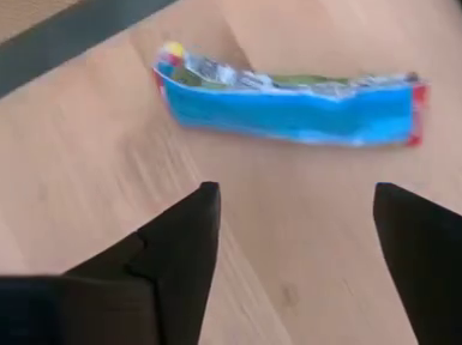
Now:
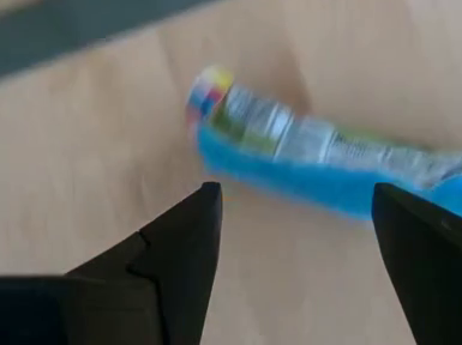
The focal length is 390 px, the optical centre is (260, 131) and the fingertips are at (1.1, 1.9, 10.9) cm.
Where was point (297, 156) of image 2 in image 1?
[242, 89]
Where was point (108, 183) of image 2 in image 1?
[106, 155]
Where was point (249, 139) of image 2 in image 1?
[204, 84]
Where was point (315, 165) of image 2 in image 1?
[256, 97]
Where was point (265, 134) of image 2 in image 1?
[217, 80]
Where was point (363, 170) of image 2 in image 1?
[293, 95]
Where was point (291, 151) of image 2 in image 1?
[237, 87]
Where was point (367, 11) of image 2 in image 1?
out of view
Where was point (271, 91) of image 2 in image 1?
[218, 57]
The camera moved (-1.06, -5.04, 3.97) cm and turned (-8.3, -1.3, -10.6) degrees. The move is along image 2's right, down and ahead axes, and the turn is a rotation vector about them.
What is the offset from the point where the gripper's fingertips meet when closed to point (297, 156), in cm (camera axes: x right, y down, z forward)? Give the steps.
Same point in image 1: (242, 89)
Lens distortion: small
Corrected for the turn = (242, 89) rotated by (8.3, 1.3, 10.6) degrees = (264, 29)
Disparity in y = 29 - 156 = -127 px
Pixels from centre = 29 - 131 = -102 px
Depth = (focal length * move down - pixels from centre * move ahead) / disparity = (390 * (-5.04) - (-102) * 3.97) / (-127) = (-1965.6 - (-404.94)) / (-127) = -1560.66 / (-127) = 12.3 cm
Right of the camera = (x - centre x) * depth / focal length = (297 - 260) * 12.3 / 390 = 1.2 cm
Down from the camera = (y - centre y) * depth / focal length = (156 - 131) * 12.3 / 390 = 0.8 cm
From the fingertips = (right, down, depth) - fingertips = (1.2, 0.8, 12.3) - (1.1, 1.9, 10.9) = (0.1, -1.1, 1.4) cm
If I closed now, would that point be between the fingertips? no
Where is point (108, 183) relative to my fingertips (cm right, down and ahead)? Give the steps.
Same point in image 1: (106, 155)
Lens distortion: small
Corrected for the turn = (106, 155) rotated by (8.3, 1.3, 10.6) degrees = (119, 71)
Disparity in y = 71 - 183 = -112 px
Pixels from centre = 71 - 131 = -60 px
Depth = (focal length * move down - pixels from centre * move ahead) / disparity = (390 * (-5.04) - (-60) * 3.97) / (-112) = (-1965.6 - (-238.2)) / (-112) = -1727.4 / (-112) = 15.4 cm
Right of the camera = (x - centre x) * depth / focal length = (108 - 260) * 15.4 / 390 = -6.0 cm
Down from the camera = (y - centre y) * depth / focal length = (183 - 131) * 15.4 / 390 = 2.1 cm
From the fingertips = (right, down, depth) - fingertips = (-6.0, 2.1, 15.4) - (1.1, 1.9, 10.9) = (-7.1, 0.2, 4.5) cm
If I closed now, would that point be between the fingertips? no
